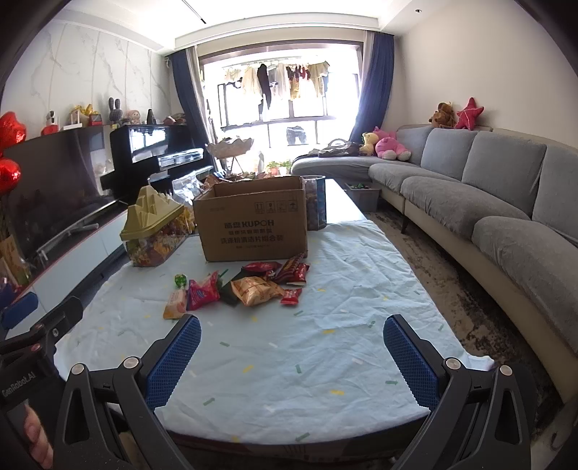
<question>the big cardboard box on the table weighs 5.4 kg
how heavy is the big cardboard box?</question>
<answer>5.4 kg</answer>
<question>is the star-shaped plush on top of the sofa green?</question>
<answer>no, the star-shaped plush is red.</answer>
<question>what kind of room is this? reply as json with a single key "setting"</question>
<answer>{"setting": "living room"}</answer>
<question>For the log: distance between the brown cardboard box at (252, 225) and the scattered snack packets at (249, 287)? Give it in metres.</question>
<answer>0.146 meters</answer>
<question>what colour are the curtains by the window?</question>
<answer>dark blue</answer>
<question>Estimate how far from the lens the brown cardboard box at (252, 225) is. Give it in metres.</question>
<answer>0.436 meters</answer>
